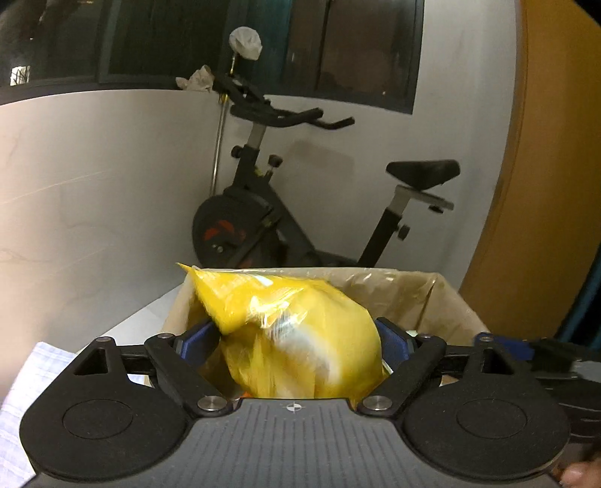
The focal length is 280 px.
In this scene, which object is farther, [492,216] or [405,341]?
[492,216]

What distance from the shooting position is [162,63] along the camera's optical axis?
974 millimetres

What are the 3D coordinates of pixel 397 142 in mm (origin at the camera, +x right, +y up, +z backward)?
(414, 445, -1016)

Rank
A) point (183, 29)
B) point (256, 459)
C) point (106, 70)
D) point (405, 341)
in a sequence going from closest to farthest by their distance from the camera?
point (256, 459)
point (405, 341)
point (106, 70)
point (183, 29)

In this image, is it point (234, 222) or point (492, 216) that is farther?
point (234, 222)

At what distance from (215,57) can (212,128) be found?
44.5 centimetres

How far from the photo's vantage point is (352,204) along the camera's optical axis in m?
1.195

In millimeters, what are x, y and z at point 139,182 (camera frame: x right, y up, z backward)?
(-636, 292, -1009)

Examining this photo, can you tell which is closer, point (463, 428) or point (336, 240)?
point (463, 428)

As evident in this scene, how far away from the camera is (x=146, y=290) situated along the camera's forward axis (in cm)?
120.6

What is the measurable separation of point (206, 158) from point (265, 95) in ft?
1.450

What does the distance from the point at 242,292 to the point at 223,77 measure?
3.451 feet

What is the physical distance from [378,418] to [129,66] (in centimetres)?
134.7

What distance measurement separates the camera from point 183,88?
1091mm

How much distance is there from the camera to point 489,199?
2.927ft

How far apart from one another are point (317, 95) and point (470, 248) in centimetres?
98.6

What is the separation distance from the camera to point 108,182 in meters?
0.871

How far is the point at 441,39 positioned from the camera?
0.759 meters

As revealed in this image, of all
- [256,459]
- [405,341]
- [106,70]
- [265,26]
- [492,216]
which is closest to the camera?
[256,459]

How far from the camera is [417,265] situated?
1137 millimetres

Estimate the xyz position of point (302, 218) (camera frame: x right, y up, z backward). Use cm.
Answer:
(4.0, 16.6, -133.6)

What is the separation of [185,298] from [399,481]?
0.715 feet

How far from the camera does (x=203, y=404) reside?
5.9 centimetres
